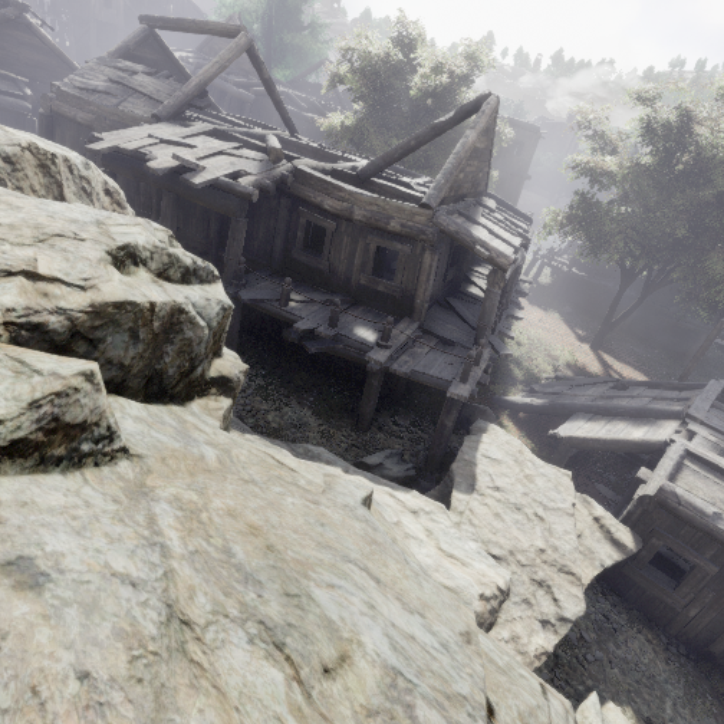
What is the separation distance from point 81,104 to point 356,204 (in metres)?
10.3

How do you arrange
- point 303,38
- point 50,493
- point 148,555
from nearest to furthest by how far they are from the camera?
point 148,555
point 50,493
point 303,38

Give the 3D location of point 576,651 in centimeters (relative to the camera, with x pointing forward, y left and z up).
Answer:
(877, -432, -584)

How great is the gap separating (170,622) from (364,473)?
789 cm

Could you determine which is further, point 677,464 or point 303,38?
point 303,38

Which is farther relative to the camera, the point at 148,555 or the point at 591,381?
the point at 591,381

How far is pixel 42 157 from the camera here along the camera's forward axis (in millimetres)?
7035

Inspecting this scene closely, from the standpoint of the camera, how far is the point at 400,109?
2987 cm

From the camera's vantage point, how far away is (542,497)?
379 inches

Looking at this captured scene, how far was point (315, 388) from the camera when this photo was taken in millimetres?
13963

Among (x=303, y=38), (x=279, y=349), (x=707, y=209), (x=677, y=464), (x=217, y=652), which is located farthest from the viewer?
(x=303, y=38)

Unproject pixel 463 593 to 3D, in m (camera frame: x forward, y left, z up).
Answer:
(3.16, -0.73, -1.67)

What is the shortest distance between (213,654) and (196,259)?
187 inches

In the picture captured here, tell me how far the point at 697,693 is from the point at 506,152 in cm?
3236

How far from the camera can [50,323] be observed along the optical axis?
3.27m

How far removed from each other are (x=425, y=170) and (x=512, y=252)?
16.8 m

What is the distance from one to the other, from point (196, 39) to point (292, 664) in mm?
63020

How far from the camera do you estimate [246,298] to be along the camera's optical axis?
41.4 feet

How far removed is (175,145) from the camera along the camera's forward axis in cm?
1339

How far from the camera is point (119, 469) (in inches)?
107

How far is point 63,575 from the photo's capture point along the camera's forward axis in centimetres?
163

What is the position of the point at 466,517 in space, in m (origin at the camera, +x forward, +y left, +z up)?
(8.74, -2.03, -3.07)
